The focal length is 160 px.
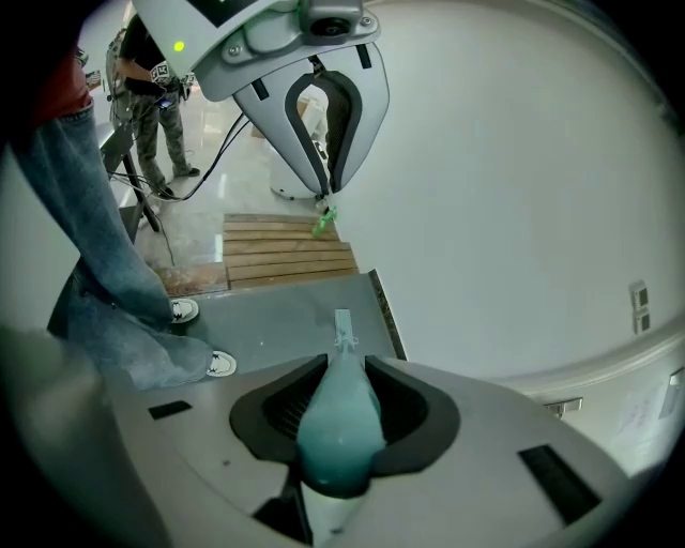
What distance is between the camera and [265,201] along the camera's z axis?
5.404 feet

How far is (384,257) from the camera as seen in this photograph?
1.357m

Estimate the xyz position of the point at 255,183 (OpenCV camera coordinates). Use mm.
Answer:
(-1080, -1098, 1677)

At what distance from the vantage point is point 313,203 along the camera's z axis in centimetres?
201.4

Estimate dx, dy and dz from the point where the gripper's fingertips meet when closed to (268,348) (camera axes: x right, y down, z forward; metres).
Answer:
(-0.443, 0.389, 0.753)

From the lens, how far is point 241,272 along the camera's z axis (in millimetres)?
1045

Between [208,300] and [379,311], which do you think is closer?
[208,300]

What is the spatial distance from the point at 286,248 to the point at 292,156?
132.3 centimetres

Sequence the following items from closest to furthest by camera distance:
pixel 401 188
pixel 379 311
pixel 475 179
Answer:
pixel 475 179 < pixel 401 188 < pixel 379 311

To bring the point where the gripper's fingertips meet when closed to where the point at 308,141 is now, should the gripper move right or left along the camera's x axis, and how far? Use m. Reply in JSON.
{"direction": "left", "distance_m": 0.019}

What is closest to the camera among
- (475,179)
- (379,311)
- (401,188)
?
(475,179)

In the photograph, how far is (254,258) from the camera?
3.773 feet

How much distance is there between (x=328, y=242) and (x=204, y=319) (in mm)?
1224

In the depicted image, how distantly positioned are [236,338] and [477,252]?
1.475 m

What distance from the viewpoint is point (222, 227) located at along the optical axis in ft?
4.204

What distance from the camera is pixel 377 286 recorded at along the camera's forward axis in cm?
144.5

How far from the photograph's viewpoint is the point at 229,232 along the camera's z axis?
1181mm

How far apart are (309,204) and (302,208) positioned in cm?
14.7

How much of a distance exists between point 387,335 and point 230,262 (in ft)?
4.588

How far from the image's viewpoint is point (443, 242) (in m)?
0.942

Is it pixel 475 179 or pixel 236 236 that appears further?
pixel 236 236

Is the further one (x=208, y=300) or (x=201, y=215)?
(x=201, y=215)

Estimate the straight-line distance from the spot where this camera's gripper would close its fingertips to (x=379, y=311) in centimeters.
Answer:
137.4

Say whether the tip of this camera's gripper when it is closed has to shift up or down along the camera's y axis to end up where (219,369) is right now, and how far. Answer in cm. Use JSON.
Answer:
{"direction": "down", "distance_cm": 45.6}

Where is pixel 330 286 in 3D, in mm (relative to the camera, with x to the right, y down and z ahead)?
(-110, 98, 1261)

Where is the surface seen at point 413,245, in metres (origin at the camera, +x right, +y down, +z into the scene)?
(0.506, -0.206, 1.121)

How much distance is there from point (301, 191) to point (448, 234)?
168.7cm
